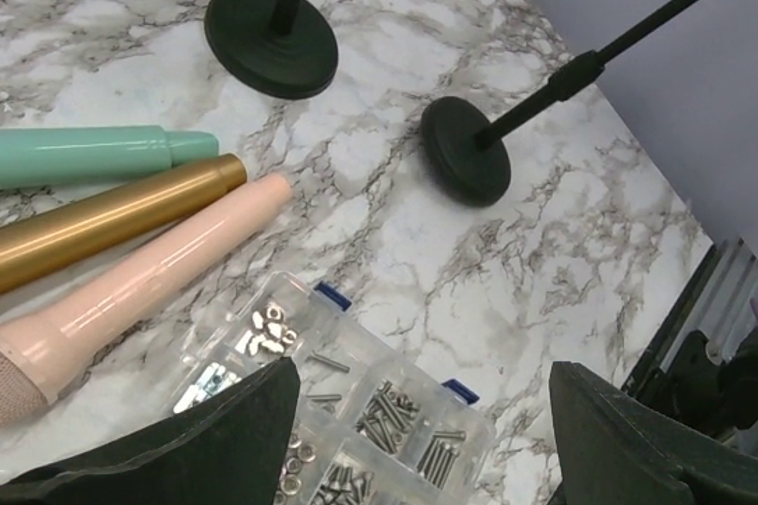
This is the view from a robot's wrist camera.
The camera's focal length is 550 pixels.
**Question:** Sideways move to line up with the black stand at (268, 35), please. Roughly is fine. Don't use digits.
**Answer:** left: six inches

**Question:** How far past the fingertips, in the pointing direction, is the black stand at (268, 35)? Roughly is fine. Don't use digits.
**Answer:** fifteen inches

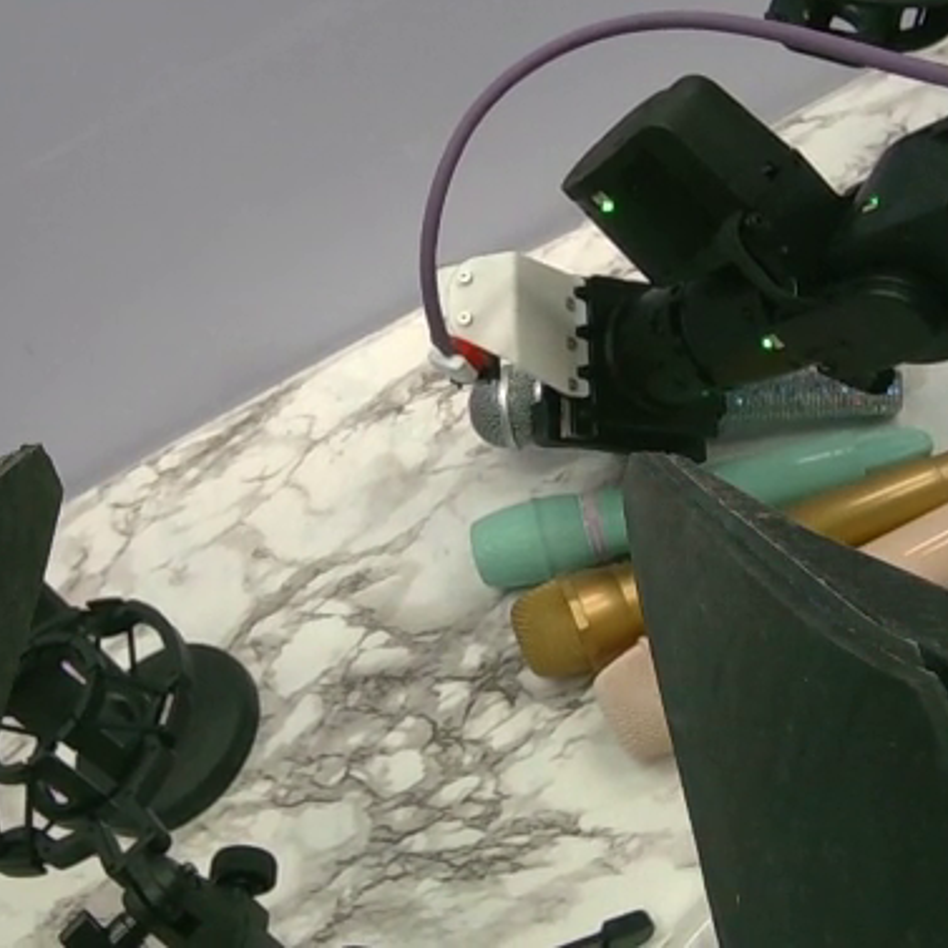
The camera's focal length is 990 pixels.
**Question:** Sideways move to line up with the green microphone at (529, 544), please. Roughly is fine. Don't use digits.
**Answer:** right: three inches

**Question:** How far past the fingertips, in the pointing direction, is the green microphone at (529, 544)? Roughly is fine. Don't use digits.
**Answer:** seven inches

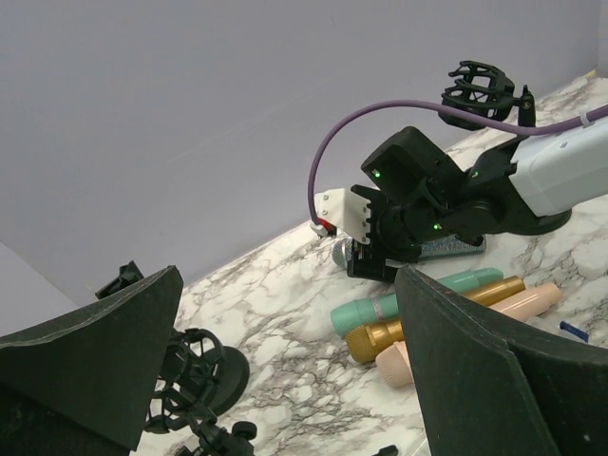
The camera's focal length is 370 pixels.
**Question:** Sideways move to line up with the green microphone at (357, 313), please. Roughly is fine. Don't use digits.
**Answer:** right: three inches

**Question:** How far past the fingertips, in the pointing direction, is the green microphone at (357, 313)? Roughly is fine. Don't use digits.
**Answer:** six inches

